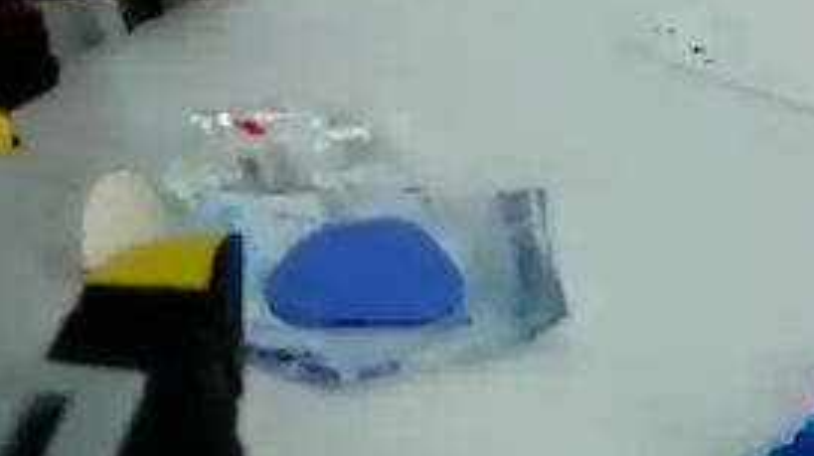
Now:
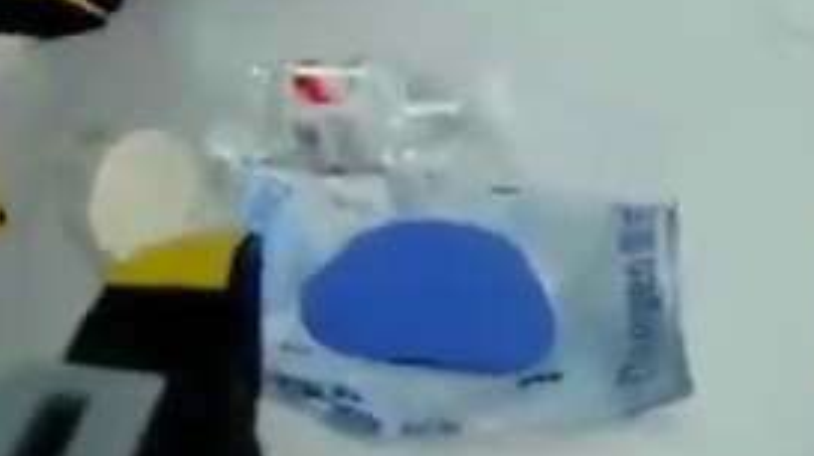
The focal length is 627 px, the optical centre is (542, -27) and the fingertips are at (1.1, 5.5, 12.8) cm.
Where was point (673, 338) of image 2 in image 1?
[551, 280]
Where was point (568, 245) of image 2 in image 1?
[466, 226]
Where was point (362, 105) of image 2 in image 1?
[293, 135]
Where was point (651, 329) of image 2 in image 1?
[534, 276]
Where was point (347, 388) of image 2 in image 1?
[311, 351]
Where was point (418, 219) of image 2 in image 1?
[348, 219]
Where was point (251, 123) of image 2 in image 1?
[200, 160]
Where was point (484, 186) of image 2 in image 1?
[397, 189]
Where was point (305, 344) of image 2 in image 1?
[272, 323]
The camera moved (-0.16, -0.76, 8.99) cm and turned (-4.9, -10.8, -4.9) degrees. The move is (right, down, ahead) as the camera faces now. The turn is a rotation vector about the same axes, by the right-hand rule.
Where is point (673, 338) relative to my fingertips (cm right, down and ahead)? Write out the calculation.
In image 1: (551, 280)
Lens distortion: too large to triangulate
Depth by eye ≈ 19.7 cm
Right of the camera ≈ 4.8 cm
Down from the camera ≈ 13.4 cm
From the fingertips = (right, down, depth) - fingertips = (4.8, 13.4, 19.7) - (1.1, 5.5, 12.8) = (3.7, 7.9, 6.9) cm
Between the fingers? no
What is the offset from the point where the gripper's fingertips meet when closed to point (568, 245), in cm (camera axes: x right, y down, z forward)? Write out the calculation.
In image 1: (466, 226)
Lens distortion: significant, but it mostly cancels in the depth
Without the rotation = (466, 226) rotated by (4.9, 10.8, 4.9) degrees = (567, 162)
Disparity in y = 162 - 245 = -83 px
Pixels from centre = 162 - (-27) = 189 px
Depth = (focal length · move down - pixels from centre · move ahead) / disparity = (627 · (-0.76) - 189 · 8.99) / (-83) = (-476.52 - 1699.11) / (-83) = -2175.63 / (-83) = 26.2 cm
Right of the camera ≈ 1.2 cm
Down from the camera ≈ 12.3 cm
From the fingertips = (right, down, depth) - fingertips = (1.2, 12.3, 26.2) - (1.1, 5.5, 12.8) = (0.1, 6.8, 13.4) cm
Between the fingers? no
